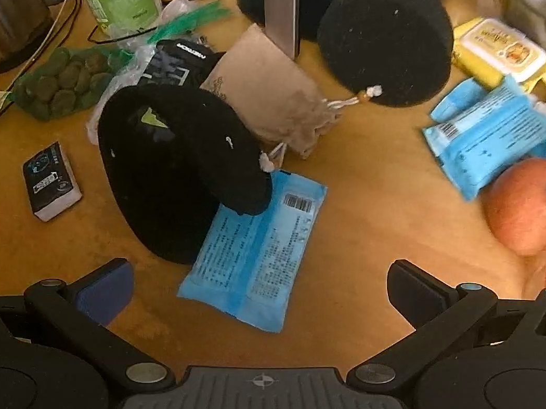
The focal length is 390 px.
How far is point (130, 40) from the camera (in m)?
0.446
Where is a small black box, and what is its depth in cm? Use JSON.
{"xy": [51, 182], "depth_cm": 33.7}
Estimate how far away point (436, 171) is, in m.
0.324
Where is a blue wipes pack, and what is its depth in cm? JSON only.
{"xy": [257, 259], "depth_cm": 28.0}
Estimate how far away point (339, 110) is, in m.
0.349
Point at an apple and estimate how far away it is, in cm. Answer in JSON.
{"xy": [533, 207], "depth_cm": 23.4}
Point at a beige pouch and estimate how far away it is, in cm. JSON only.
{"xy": [267, 88], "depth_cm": 36.1}
